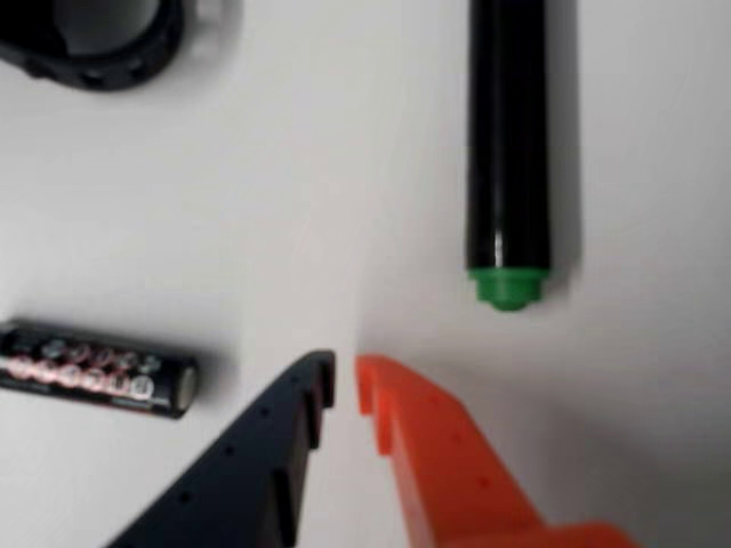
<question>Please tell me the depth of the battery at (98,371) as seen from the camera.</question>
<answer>about 118 mm</answer>
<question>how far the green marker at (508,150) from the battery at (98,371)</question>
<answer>about 55 mm</answer>
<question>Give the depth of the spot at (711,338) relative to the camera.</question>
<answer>about 124 mm</answer>
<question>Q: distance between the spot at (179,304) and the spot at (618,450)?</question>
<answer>about 58 mm</answer>
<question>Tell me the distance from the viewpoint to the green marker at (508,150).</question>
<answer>about 117 mm</answer>
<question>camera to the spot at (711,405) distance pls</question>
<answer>about 124 mm</answer>
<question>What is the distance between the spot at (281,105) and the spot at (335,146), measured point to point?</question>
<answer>about 9 mm</answer>
